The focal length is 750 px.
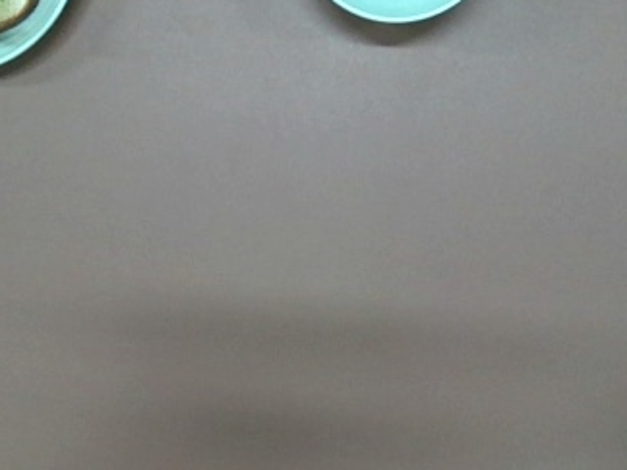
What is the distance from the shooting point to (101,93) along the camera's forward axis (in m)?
0.560

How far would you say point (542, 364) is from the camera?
0.570m

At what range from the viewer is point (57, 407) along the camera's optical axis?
1.923 feet

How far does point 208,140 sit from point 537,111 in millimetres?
240

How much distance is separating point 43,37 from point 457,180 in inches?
12.70

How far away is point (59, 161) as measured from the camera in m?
0.566

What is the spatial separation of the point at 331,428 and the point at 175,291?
16.3cm

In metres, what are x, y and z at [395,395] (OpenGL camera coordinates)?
(0.063, -0.125, -0.576)

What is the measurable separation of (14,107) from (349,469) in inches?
14.90

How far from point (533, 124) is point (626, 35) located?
3.43 inches

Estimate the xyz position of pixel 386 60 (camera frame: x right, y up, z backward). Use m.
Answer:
(0.052, 0.124, -0.551)

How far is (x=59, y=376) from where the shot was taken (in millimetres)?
583

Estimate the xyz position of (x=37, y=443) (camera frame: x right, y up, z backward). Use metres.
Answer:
(-0.224, -0.169, -0.590)

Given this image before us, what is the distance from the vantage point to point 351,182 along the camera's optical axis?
1.840 feet

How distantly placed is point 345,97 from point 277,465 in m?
0.288

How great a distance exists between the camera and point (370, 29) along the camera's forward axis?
0.549 meters

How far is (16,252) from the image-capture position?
57.4 centimetres

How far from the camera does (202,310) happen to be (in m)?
0.574
